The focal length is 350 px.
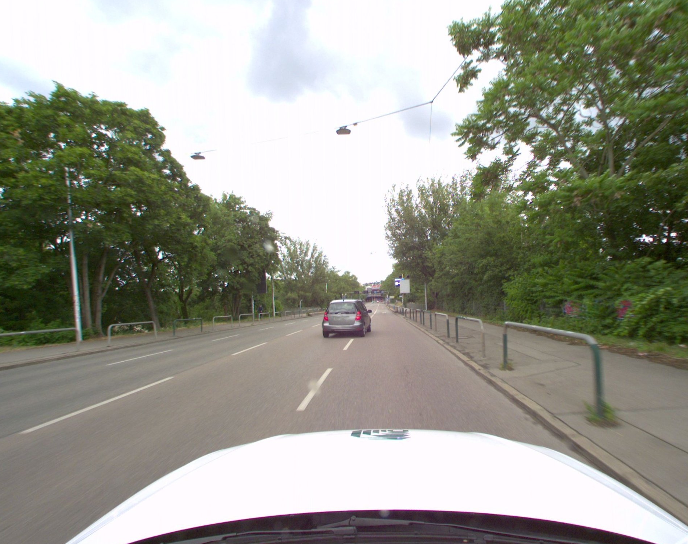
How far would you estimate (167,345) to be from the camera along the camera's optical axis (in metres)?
15.3

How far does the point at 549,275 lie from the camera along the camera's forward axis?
570 inches

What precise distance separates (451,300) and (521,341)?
27295mm

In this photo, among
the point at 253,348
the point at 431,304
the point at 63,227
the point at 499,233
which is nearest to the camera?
the point at 253,348

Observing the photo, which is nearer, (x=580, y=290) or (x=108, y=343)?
(x=580, y=290)

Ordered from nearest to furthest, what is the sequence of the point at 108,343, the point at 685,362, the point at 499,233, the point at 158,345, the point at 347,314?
the point at 685,362, the point at 347,314, the point at 158,345, the point at 108,343, the point at 499,233

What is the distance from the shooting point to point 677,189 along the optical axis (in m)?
11.0

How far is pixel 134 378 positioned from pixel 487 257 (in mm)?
17991

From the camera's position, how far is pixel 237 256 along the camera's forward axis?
35772mm

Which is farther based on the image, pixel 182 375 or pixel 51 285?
pixel 51 285

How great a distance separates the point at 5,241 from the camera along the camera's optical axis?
20910 mm

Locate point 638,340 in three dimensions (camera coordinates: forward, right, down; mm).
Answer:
(8619, 7910, 1803)

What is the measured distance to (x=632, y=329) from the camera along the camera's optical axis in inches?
363

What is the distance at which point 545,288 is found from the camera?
15562 millimetres

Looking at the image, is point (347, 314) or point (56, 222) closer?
point (347, 314)

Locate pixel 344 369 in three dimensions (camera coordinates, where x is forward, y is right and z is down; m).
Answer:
(7.52, 0.04, 2.09)

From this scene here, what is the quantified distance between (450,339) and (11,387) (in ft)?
37.3

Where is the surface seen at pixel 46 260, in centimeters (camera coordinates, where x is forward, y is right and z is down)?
(1993, -1531, -51)

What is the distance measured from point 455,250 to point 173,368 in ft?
75.6

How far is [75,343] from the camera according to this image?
16721 millimetres

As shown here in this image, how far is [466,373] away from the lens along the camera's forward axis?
6.74m

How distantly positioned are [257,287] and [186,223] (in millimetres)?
20786

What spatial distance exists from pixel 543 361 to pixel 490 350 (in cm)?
191
